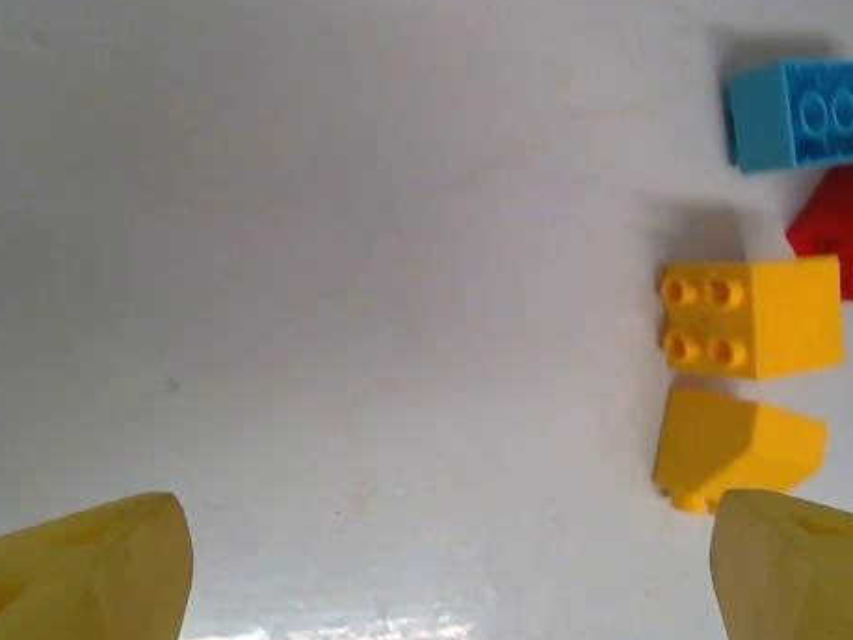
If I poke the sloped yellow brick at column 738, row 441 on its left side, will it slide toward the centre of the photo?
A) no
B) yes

A) no

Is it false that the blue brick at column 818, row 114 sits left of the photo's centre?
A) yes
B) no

A) yes

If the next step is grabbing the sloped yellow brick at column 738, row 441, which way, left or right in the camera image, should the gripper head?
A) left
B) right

B) right

